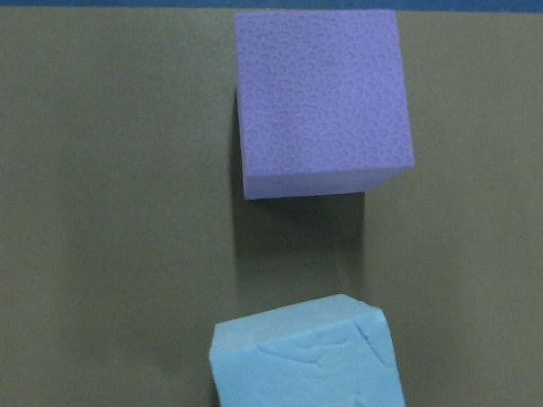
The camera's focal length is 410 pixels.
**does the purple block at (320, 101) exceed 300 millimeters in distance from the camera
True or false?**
False.

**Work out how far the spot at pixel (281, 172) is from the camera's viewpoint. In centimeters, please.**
14.3 centimeters.

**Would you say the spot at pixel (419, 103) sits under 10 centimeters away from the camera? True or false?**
False.

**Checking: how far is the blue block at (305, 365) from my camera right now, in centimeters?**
13.8 centimeters.

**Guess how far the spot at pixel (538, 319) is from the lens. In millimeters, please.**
207 millimeters.

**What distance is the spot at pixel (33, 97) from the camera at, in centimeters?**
19.5 centimeters.

